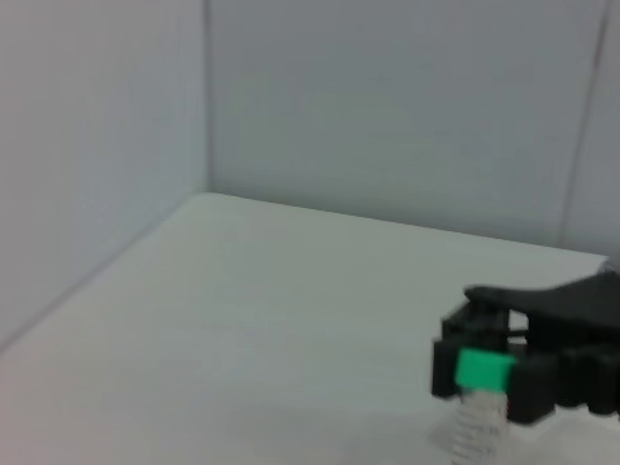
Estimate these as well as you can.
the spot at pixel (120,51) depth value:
63.4 cm
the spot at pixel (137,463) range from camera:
47.3 cm
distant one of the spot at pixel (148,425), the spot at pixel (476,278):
the spot at pixel (476,278)
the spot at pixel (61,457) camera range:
47.3 cm
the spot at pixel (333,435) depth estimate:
50.7 cm
